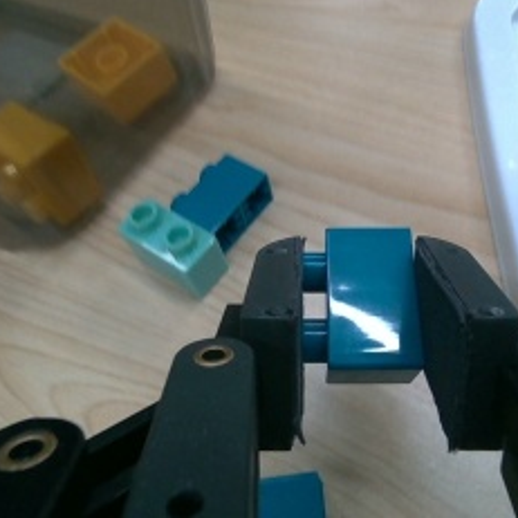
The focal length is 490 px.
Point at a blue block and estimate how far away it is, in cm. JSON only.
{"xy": [223, 205], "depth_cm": 16.6}
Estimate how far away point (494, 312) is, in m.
0.073
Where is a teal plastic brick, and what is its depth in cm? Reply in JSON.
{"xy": [176, 247], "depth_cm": 14.9}
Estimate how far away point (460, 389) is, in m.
0.074
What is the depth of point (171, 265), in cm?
15.3
